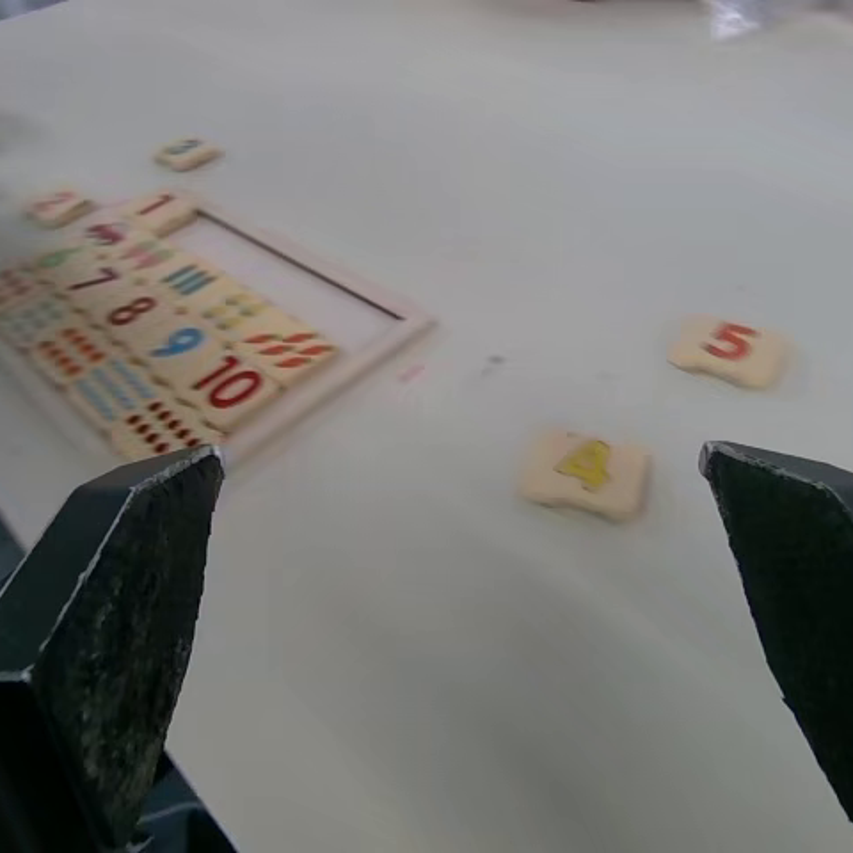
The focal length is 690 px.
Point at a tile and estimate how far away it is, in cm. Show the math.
Location: (745, 356)
Edge pixels: (679, 336), (785, 366)
Span in the image = sqrt((785 - 679)^2 + (366 - 336)^2) = 110 px
Physical span ≈ 3.6 cm
Depth = focal length * physical span / span in the image = 690 * 3.6 / 110 = 22.6 cm
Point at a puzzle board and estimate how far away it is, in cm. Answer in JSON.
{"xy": [208, 333], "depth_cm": 27.6}
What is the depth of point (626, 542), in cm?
19.1
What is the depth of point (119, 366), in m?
0.268
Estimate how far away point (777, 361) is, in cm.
23.3
